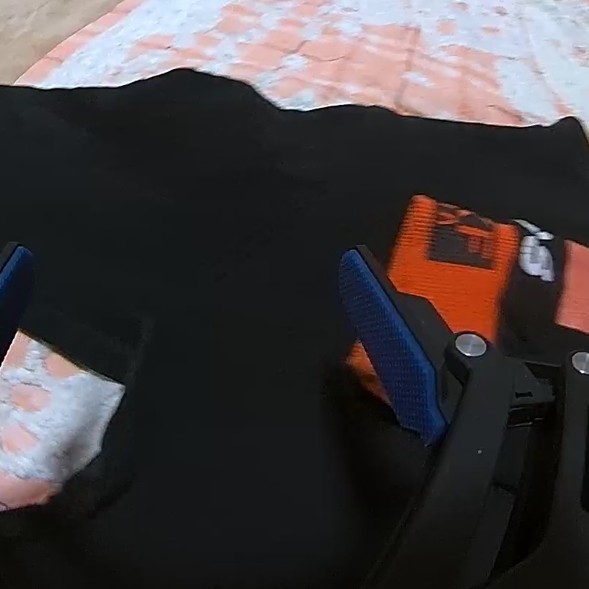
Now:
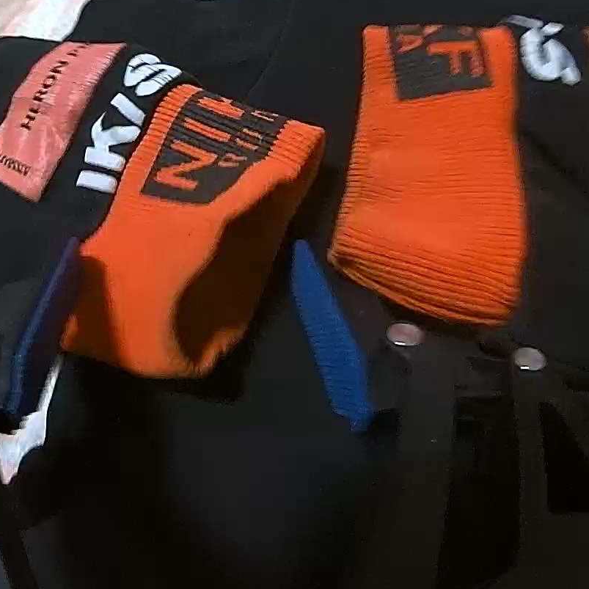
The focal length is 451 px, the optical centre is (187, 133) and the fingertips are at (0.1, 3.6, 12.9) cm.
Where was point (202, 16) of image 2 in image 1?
[276, 125]
